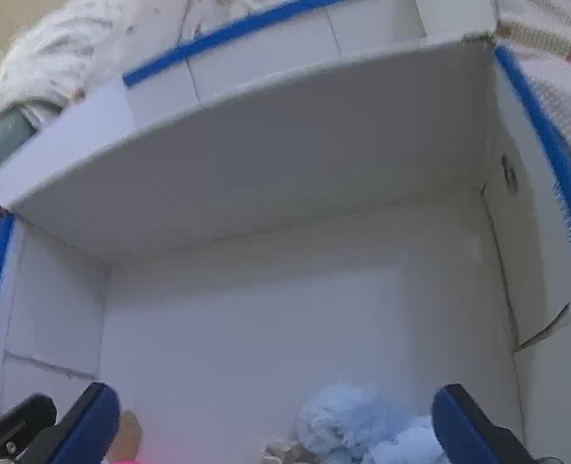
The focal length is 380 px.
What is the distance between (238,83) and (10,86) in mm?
522

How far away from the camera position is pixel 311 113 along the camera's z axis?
184 mm

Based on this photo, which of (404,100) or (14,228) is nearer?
(404,100)

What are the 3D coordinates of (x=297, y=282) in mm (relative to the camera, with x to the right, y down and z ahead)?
(8, 34, 255)

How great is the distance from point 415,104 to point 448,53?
1.34 inches

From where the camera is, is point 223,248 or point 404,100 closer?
point 404,100

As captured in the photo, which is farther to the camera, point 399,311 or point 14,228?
point 14,228

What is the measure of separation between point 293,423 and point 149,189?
0.17 metres

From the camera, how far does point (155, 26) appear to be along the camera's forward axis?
80.3 centimetres

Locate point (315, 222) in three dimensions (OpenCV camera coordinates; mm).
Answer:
(21, -7, 270)

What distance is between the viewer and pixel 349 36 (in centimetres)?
34.6

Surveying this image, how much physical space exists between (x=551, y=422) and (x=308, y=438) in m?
0.12

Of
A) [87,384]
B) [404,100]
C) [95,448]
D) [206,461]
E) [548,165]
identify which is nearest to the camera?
[95,448]

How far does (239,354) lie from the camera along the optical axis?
24.6cm

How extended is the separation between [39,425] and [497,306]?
25.5cm

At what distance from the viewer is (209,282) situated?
283mm

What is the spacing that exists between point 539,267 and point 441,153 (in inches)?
3.46

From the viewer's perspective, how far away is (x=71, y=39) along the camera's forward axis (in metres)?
0.76

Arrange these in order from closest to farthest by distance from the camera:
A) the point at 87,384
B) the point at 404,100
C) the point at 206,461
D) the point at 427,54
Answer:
the point at 427,54
the point at 404,100
the point at 206,461
the point at 87,384

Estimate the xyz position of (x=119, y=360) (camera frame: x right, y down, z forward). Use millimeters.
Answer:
(-140, 105, 285)

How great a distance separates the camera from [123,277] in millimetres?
322

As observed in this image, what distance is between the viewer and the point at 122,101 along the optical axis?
414 millimetres

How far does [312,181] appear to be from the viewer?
232mm
